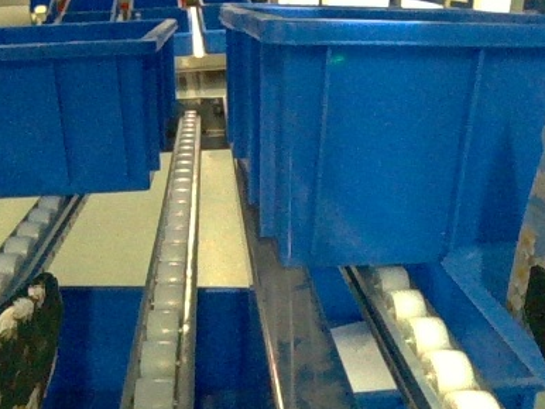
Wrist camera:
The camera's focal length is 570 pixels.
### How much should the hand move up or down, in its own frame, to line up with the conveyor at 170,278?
9.6 in down

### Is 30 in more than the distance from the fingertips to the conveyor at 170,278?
yes

